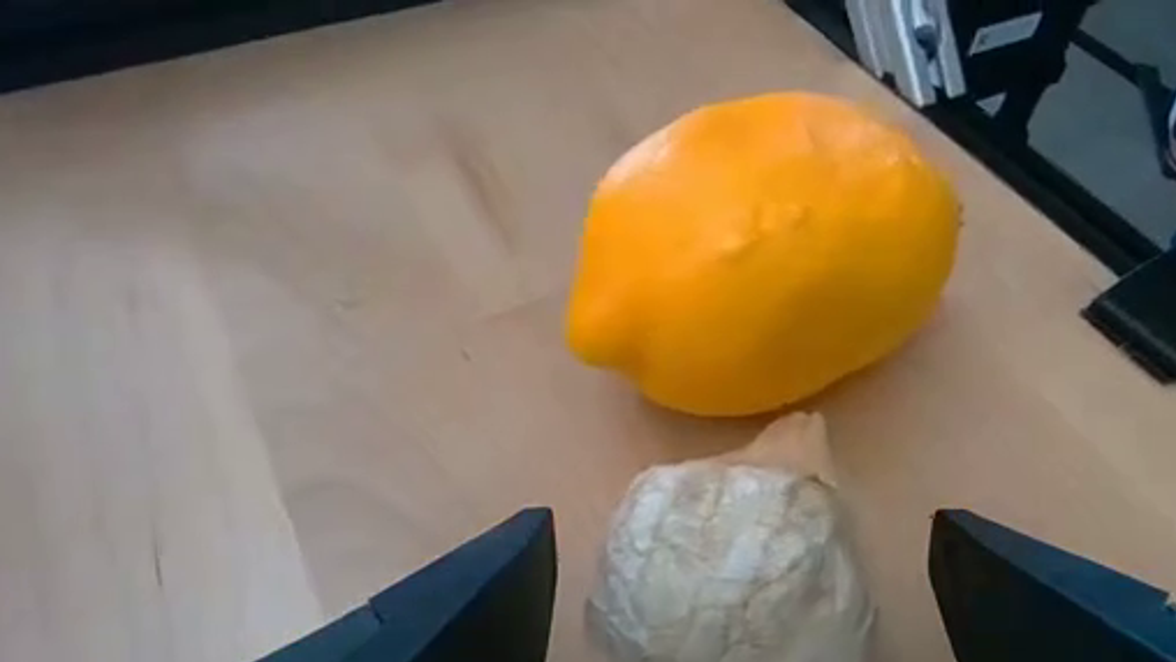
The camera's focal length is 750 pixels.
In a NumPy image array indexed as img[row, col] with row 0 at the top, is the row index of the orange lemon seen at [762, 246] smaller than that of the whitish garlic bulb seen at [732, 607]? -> yes
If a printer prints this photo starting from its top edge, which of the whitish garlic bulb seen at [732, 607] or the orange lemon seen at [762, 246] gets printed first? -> the orange lemon
